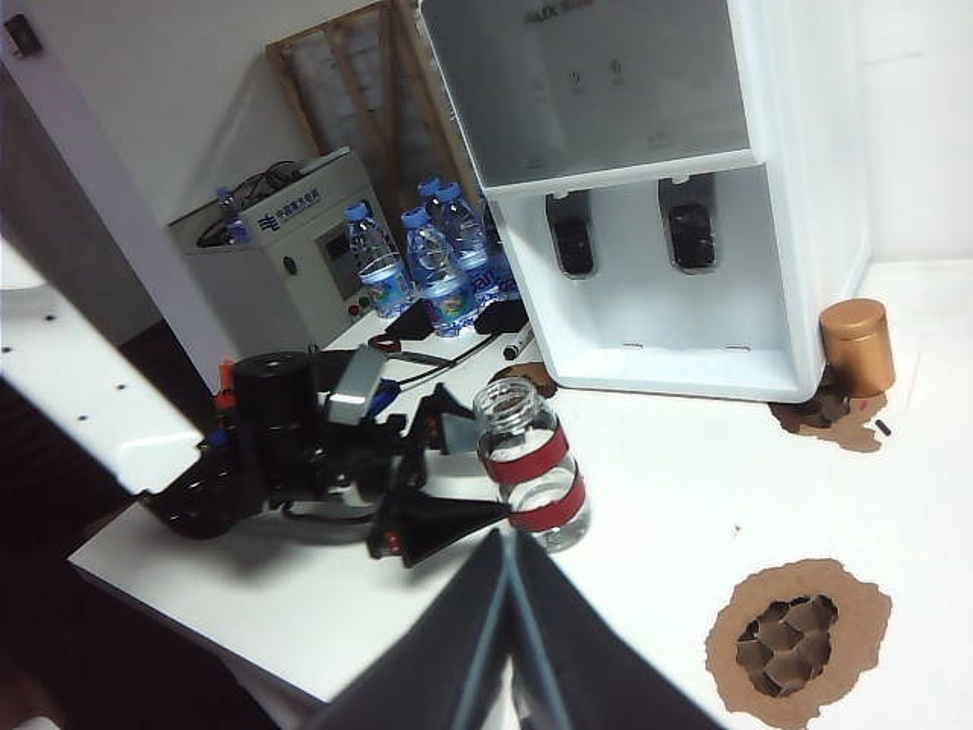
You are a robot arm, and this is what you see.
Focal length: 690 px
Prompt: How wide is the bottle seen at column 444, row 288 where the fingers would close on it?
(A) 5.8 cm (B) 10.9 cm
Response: A

